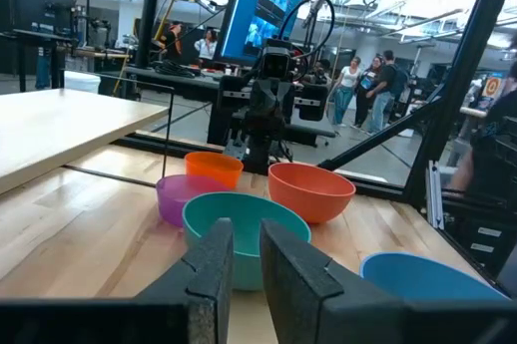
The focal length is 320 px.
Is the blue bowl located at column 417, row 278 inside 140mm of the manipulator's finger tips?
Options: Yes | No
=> No
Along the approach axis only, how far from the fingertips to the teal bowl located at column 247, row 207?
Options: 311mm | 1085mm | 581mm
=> 311mm
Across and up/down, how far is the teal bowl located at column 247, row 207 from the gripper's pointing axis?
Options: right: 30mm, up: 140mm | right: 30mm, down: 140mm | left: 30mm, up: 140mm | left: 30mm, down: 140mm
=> right: 30mm, down: 140mm
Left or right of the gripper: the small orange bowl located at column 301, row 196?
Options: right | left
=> right
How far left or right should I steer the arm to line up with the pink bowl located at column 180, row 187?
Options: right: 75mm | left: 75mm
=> left: 75mm
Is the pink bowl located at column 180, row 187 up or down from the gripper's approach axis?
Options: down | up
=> down
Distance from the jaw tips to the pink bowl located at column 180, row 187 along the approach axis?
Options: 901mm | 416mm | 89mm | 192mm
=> 416mm
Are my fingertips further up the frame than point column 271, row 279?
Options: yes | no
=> yes
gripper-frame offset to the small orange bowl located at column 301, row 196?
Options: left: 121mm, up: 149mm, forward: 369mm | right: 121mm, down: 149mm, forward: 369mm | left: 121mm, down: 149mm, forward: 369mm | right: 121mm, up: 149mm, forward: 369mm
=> right: 121mm, down: 149mm, forward: 369mm
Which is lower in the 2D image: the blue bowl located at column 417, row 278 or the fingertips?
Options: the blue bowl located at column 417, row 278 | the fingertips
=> the blue bowl located at column 417, row 278
